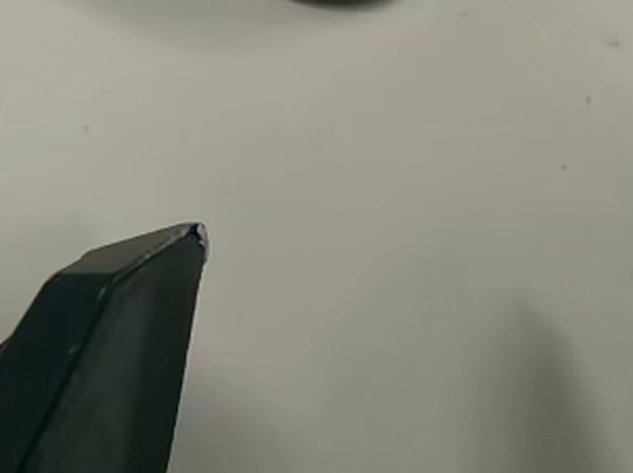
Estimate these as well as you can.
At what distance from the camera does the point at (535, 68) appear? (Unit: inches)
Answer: 7.0 inches.
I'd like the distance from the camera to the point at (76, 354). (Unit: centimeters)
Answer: 7.0 centimeters.
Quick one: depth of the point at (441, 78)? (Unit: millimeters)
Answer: 169 millimeters.
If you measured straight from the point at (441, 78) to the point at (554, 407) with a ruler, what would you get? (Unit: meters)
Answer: 0.073 meters.
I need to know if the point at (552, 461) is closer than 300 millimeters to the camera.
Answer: Yes.
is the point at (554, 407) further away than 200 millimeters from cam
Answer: No.
